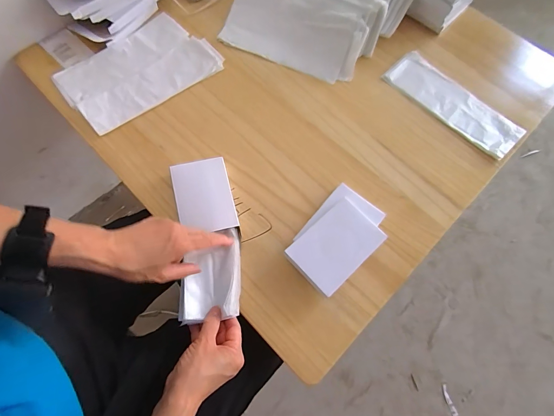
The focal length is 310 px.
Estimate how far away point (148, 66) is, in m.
0.560
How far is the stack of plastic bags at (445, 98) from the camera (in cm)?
56.0
